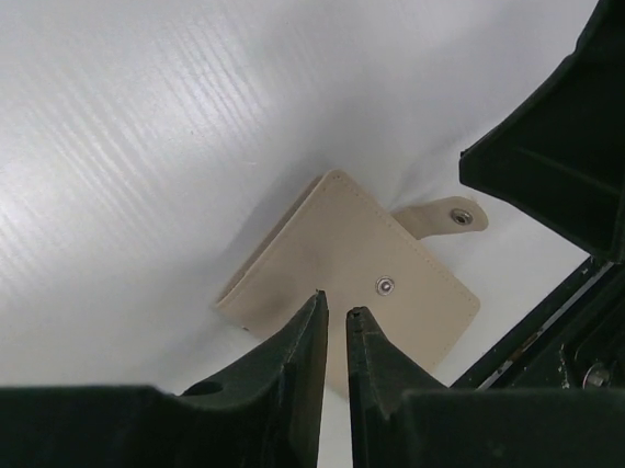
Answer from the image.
Operator: Measure the gap from the fingertips to the tan cover located at (337, 241). Give it in millimetres. Answer in JSON.
Robot: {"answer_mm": 43}
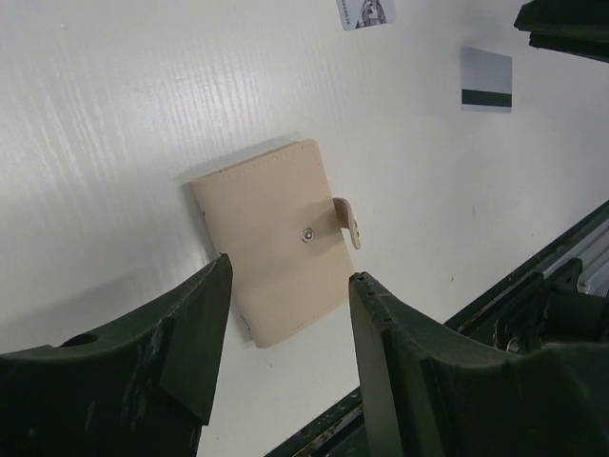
Operator: Measure the gap from the fingertips to the tan card holder located at (273, 216). Give it in millimetres. Answer in JSON.
Robot: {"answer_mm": 65}
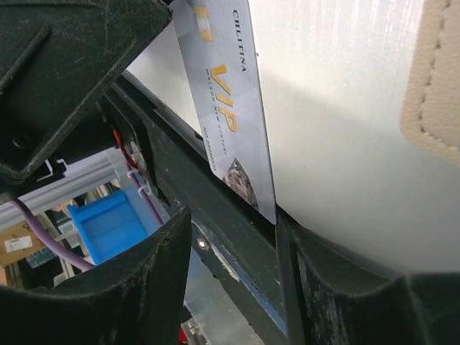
Operator: Measure the gap from the fingertips to the silver-grey plastic VIP card located at (213, 25). Give it in millimetres. Answer in JSON.
Robot: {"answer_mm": 78}
